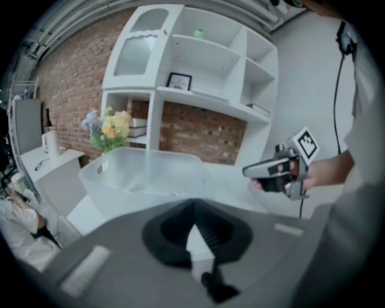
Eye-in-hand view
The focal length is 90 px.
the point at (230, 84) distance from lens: 444 mm
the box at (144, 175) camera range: 402 mm
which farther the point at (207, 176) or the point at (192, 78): the point at (192, 78)
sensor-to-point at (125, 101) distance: 472 mm
